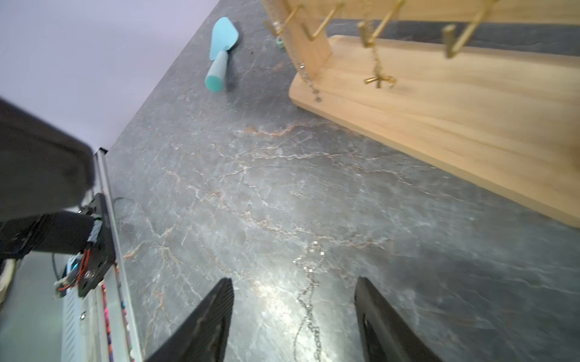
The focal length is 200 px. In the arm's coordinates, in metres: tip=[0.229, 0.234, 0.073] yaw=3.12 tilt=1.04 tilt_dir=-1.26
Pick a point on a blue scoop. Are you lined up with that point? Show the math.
Blue scoop: at (224, 34)
Going straight down, the gripper lands at: (335, 292)
Error right in the image ≈ -0.177 m
Error up in the image ≈ 0.410 m
Image right, in the arm's axes = (cos(yaw), sin(yaw)) = (cos(3.12), sin(3.12)) = (-1.000, 0.022)
Image up, in the arm's axes = (-sin(yaw), cos(yaw)) = (-0.022, -1.000)
Move = error right × image right + error up × image up = -0.177 × (-1.000, 0.022) + 0.410 × (-0.022, -1.000) = (0.168, -0.414) m
Goal = tip + move = (0.229, 0.234) + (0.168, -0.414) = (0.397, -0.180) m
Distance to move = √(0.168² + (-0.414)²) = 0.447 m
Lined up (within 0.02 m)? 0.447 ≥ 0.02, so no
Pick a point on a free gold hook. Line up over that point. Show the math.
Free gold hook: at (454, 44)
Going straight down, the gripper lands at: (335, 292)
Error right in the image ≈ 0.083 m
Error up in the image ≈ 0.082 m
Image right, in the arm's axes = (cos(yaw), sin(yaw)) = (cos(3.12), sin(3.12)) = (-1.000, 0.022)
Image up, in the arm's axes = (-sin(yaw), cos(yaw)) = (-0.022, -1.000)
Move = error right × image right + error up × image up = 0.083 × (-1.000, 0.022) + 0.082 × (-0.022, -1.000) = (-0.085, -0.080) m
Goal = tip + move = (0.229, 0.234) + (-0.085, -0.080) = (0.144, 0.154) m
Distance to move = √((-0.085)² + (-0.080)²) = 0.117 m
Lined up to begin with (within 0.02 m)? 0.117 ≥ 0.02, so no
